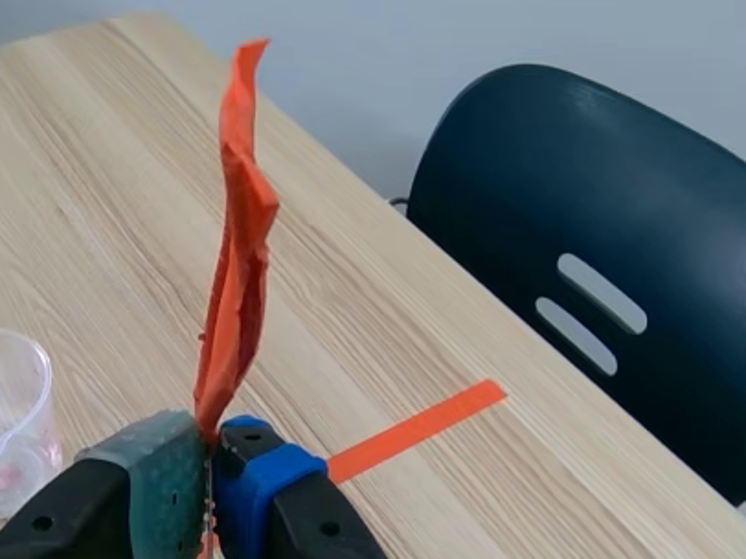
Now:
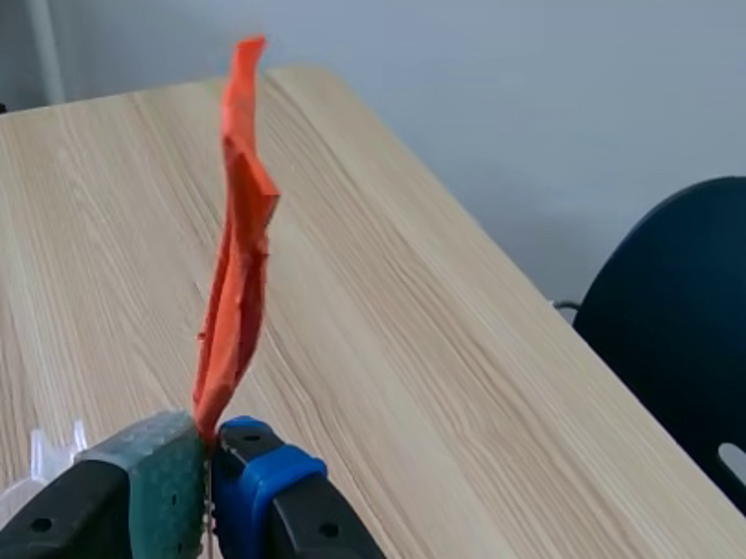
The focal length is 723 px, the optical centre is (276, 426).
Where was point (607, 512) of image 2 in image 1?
[425, 340]
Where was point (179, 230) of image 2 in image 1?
[39, 163]
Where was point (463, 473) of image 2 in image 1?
[305, 326]
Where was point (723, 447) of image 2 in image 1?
[538, 301]
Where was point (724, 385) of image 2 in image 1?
[528, 245]
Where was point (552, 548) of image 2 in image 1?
[381, 372]
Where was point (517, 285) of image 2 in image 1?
[343, 178]
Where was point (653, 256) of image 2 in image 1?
[456, 142]
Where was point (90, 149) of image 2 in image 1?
out of view
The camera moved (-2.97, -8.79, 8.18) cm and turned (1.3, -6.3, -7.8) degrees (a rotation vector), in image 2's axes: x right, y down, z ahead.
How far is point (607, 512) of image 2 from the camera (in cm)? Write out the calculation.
Same point in image 1: (425, 340)
Lens distortion: small
With the camera's turn undone = (425, 340) rotated by (-1.3, 6.3, 7.8) degrees = (519, 381)
Disparity in y = 381 - 512 = -131 px
Pixels from centre = 381 - 426 = -45 px
Depth = (focal length * move down - pixels from centre * move ahead) / disparity = (723 * (-8.79) - (-45) * 8.18) / (-131) = (-6355.17 - (-368.1)) / (-131) = -5987.07 / (-131) = 45.7 cm
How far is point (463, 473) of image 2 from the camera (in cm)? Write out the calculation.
Same point in image 1: (305, 326)
Lens distortion: small
With the camera's turn undone = (305, 326) rotated by (-1.3, 6.3, 7.8) degrees = (397, 352)
Disparity in y = 352 - 473 = -121 px
Pixels from centre = 352 - 426 = -74 px
Depth = (focal length * move down - pixels from centre * move ahead) / disparity = (723 * (-8.79) - (-74) * 8.18) / (-121) = (-6355.17 - (-605.32)) / (-121) = -5749.85 / (-121) = 47.5 cm
